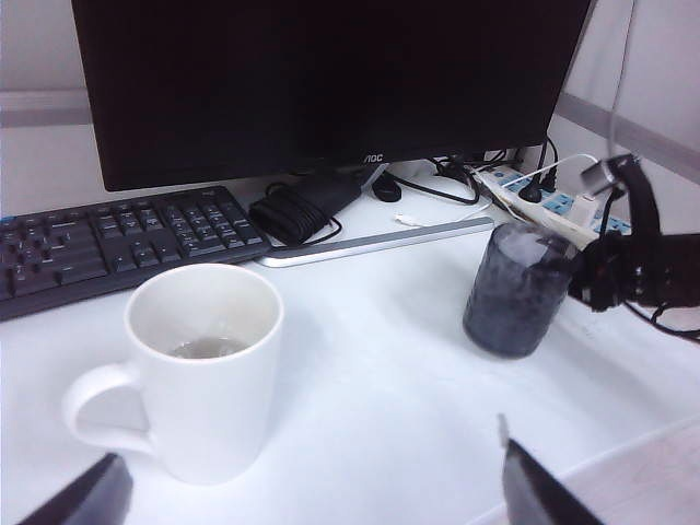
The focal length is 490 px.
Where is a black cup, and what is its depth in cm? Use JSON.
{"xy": [514, 291], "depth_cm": 39.9}
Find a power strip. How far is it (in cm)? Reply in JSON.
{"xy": [548, 202], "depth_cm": 77.6}
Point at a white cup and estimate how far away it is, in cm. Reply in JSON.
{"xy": [209, 373], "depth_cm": 25.1}
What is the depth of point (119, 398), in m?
0.36
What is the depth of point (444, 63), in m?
0.52
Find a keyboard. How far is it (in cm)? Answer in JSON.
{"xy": [120, 246], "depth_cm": 46.5}
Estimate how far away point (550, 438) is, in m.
0.39
